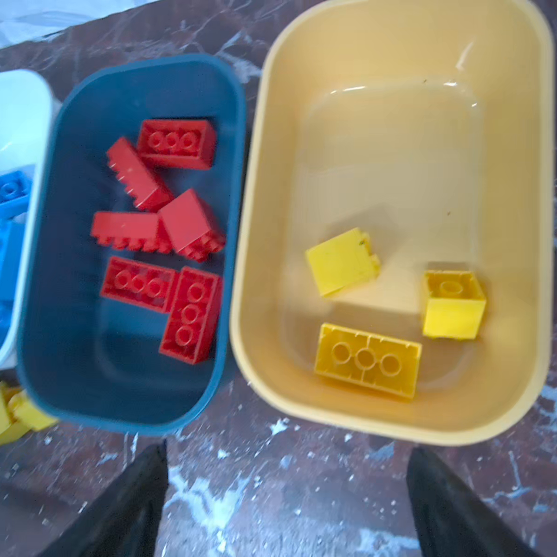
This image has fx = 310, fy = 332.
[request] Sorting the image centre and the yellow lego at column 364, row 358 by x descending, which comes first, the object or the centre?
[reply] the object
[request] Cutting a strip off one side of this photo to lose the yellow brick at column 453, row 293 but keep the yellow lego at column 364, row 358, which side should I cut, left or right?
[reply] right
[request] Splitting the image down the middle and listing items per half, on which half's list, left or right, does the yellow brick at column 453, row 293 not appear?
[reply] left
